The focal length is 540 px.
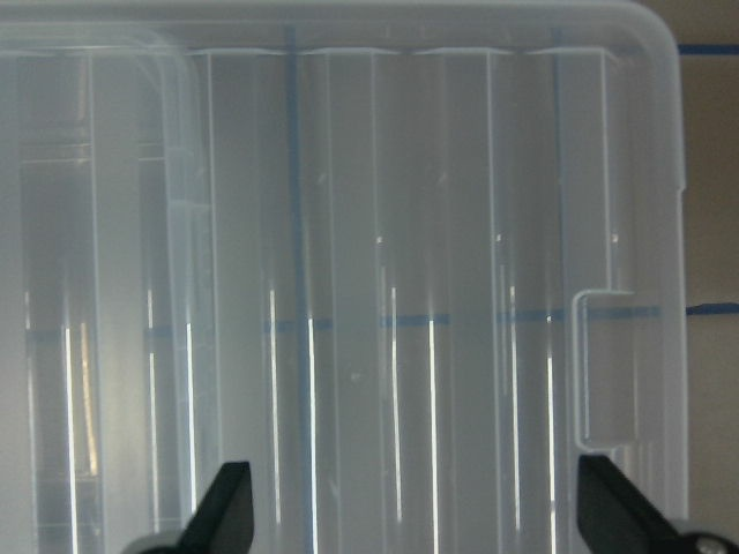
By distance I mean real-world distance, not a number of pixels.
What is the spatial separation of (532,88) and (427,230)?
15.7cm

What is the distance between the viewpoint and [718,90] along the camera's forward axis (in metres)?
0.484

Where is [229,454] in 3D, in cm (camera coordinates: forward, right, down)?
(46.1, -12.2, 15.2)

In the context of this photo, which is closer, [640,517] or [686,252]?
[640,517]

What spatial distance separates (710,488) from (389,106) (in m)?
0.453

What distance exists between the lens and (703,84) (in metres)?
0.483

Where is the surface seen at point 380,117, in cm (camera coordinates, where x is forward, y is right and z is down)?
(46.6, 0.7, -13.9)

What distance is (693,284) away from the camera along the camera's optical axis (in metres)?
0.486

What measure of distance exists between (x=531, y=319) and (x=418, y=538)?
21.8 cm

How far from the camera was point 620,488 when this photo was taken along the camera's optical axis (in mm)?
126

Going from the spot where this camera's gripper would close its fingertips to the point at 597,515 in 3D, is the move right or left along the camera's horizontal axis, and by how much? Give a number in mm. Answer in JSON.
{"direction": "right", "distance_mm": 44}

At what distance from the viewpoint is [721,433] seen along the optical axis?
0.490 m

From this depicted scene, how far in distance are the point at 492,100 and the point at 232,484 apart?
422 mm

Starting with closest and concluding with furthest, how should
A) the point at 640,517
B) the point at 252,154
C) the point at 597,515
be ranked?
the point at 640,517, the point at 597,515, the point at 252,154

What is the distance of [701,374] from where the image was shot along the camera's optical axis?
48.8cm

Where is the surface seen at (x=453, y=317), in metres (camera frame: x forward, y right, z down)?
(0.473, 0.072, 0.036)

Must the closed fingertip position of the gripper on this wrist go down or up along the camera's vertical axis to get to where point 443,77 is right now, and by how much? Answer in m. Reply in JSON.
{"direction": "up", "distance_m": 0.232}

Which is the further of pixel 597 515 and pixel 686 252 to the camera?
pixel 686 252

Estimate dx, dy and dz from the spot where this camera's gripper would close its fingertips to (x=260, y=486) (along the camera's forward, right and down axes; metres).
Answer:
(0.304, -0.108, 0.124)

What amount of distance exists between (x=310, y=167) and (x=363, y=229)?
0.070 metres

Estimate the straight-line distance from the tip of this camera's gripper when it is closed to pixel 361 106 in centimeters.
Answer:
36.8

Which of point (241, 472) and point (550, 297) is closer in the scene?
point (241, 472)

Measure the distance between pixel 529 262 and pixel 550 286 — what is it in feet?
0.094

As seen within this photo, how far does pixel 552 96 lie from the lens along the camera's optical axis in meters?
0.475

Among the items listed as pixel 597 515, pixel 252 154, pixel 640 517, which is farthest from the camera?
pixel 252 154

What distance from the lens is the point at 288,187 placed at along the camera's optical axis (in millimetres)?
462

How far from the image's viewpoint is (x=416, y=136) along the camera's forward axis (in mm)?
468
